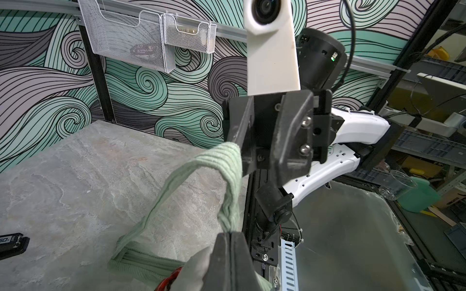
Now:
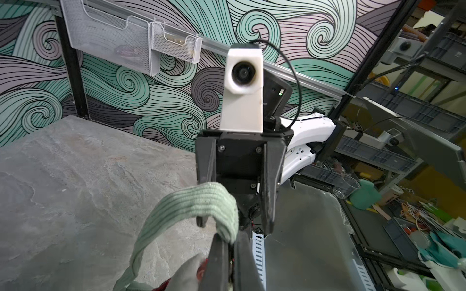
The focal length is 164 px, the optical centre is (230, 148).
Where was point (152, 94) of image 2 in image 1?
[170, 93]
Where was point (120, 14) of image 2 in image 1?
[134, 13]
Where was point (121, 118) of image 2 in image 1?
[143, 120]
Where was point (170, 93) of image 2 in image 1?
[187, 91]
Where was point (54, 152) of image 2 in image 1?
[83, 155]
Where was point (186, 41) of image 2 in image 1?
[199, 29]
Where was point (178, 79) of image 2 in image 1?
[195, 75]
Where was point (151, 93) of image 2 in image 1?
[169, 92]
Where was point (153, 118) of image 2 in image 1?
[172, 118]
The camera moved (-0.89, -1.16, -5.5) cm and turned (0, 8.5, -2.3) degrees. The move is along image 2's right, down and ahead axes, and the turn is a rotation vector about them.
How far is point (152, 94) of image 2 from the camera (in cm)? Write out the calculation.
Match in image 1: (170, 93)
Lens distortion: small
With the camera's turn undone = (170, 93) rotated by (0, -8.5, 2.3) degrees = (143, 86)
Parallax in x = 143 - 152 = -9 px, too small to triangulate
Depth by eye ~ 68.7 cm
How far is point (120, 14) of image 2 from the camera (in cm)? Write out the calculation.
Match in image 1: (134, 13)
Lens distortion: small, but non-square pixels can throw off triangulation
Depth by eye ~ 50.9 cm
